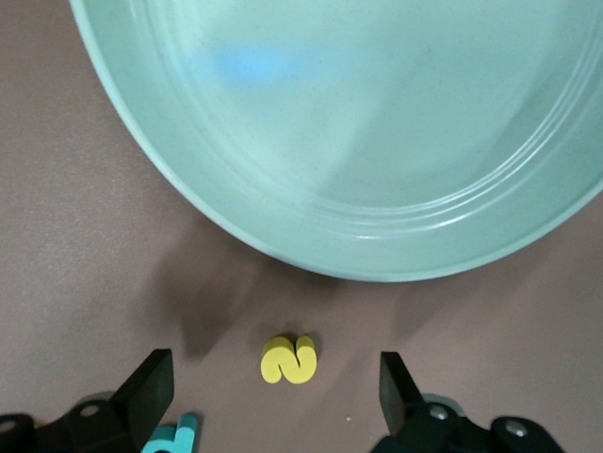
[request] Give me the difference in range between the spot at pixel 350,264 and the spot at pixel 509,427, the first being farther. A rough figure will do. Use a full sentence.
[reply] The range offset of the spot at pixel 350,264 beyond the spot at pixel 509,427 is 35 millimeters.
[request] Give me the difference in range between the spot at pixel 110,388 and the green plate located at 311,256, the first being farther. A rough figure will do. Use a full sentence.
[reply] The range offset of the spot at pixel 110,388 beyond the green plate located at 311,256 is 34 millimeters.
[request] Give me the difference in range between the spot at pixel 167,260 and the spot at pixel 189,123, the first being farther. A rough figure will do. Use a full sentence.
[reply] The range offset of the spot at pixel 167,260 beyond the spot at pixel 189,123 is 23 millimeters.
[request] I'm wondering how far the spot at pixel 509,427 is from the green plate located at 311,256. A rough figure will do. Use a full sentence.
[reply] The distance of the green plate located at 311,256 from the spot at pixel 509,427 is about 75 millimeters.
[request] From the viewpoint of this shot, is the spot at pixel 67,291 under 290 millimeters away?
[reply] yes
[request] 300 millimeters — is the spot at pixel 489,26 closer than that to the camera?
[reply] yes
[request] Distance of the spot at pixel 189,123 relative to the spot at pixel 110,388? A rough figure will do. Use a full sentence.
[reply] From the spot at pixel 110,388 to the spot at pixel 189,123 it is 124 millimeters.
